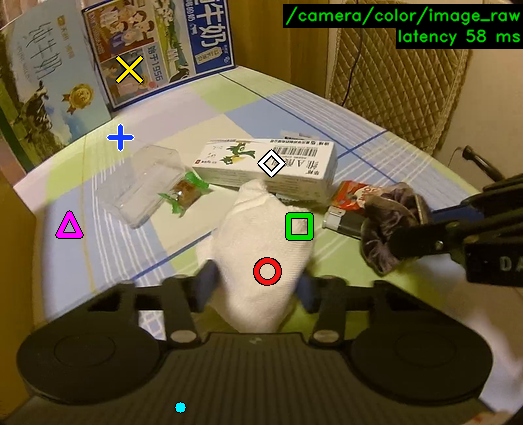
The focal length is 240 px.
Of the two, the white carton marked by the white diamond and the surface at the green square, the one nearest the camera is the surface at the green square.
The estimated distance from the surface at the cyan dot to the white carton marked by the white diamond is 6.7 inches.
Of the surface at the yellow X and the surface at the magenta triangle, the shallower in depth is the surface at the magenta triangle.
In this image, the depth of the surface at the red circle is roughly 5.1 inches.
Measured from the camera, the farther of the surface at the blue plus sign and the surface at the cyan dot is the surface at the blue plus sign.
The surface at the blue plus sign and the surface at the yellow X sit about 6.4 inches from each other.
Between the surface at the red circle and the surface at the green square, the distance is 1.2 inches.
